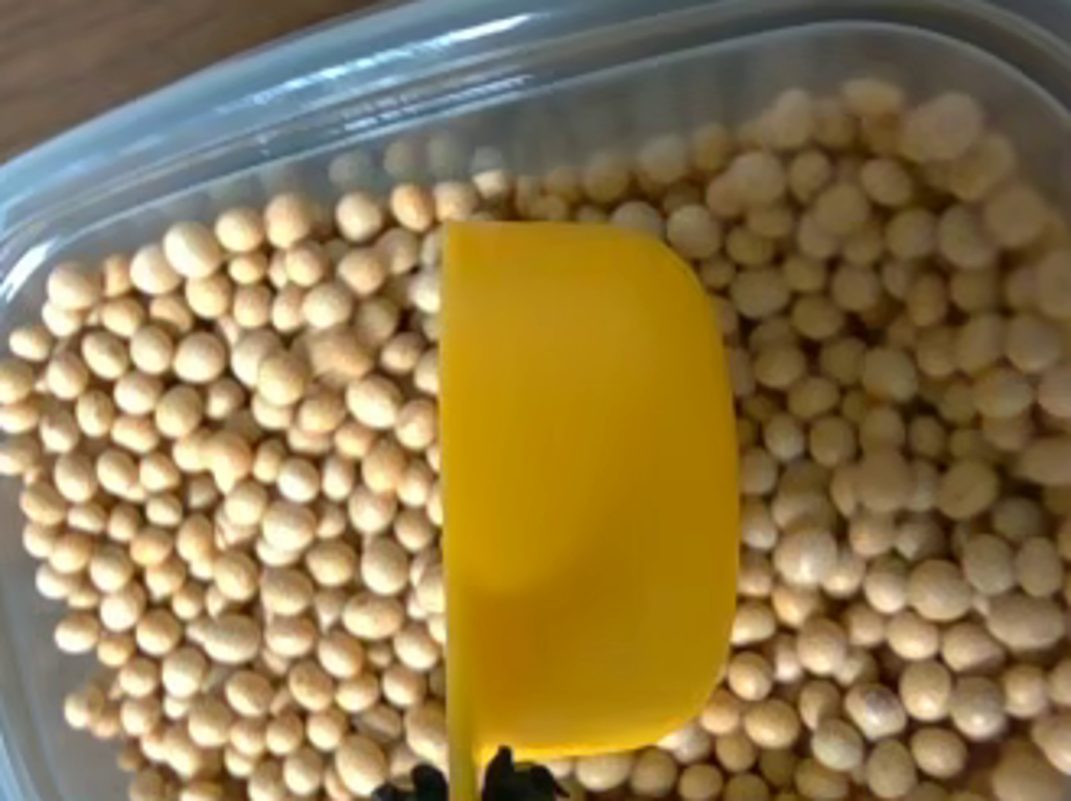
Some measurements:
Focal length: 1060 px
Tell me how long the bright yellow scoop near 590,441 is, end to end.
5.7 centimeters
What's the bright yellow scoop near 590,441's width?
3.2 centimeters
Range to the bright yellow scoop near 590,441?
11.1 centimeters
